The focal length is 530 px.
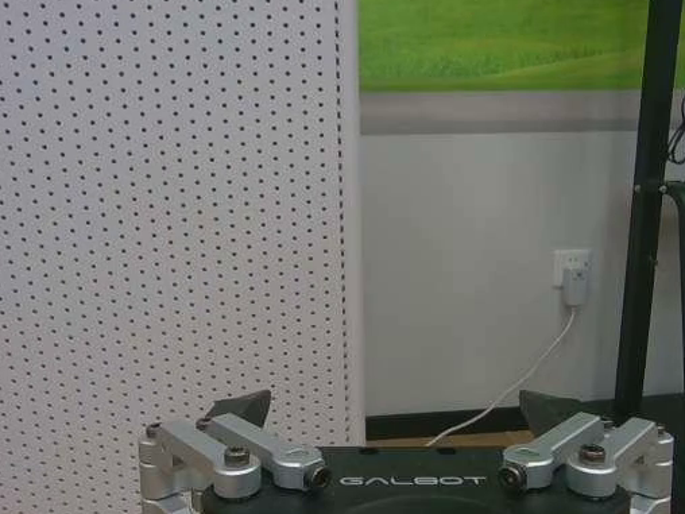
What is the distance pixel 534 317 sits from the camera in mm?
1184

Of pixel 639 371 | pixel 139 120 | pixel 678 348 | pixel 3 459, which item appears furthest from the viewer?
pixel 678 348

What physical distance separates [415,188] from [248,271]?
0.601 metres

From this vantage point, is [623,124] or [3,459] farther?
[623,124]

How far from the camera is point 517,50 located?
107.8cm

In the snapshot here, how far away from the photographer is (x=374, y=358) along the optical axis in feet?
3.796

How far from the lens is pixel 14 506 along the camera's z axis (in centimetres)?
63.8

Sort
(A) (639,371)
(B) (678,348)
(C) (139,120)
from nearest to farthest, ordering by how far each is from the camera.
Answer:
1. (C) (139,120)
2. (A) (639,371)
3. (B) (678,348)

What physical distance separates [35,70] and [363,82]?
25.46 inches

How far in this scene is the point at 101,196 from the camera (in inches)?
22.82

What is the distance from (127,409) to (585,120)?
1024 millimetres

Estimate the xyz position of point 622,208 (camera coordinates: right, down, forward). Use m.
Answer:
(0.622, -0.108, 1.149)

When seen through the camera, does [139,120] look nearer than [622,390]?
Yes

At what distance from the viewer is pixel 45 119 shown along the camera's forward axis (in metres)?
0.563

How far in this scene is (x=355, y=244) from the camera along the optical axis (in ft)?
1.995

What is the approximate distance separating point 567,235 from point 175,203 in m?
0.885

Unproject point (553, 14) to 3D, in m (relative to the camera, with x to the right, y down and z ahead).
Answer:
(0.429, -0.493, 1.070)

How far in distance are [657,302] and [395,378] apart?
2.081 ft

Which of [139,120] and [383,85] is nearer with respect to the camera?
[139,120]

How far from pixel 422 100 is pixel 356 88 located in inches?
21.06

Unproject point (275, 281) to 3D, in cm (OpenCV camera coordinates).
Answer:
(-7.5, 2.8, 60.5)

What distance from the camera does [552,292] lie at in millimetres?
1174

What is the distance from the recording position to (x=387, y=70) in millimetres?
1074
